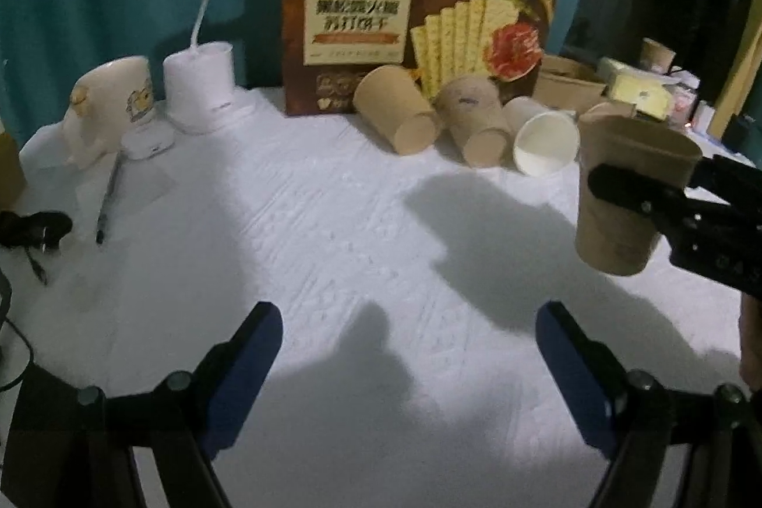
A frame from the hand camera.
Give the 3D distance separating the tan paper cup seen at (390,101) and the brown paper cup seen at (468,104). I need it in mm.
77 mm

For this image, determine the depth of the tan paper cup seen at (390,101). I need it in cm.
33.9 cm

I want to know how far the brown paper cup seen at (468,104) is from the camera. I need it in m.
0.343 m

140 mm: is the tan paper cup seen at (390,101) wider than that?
no

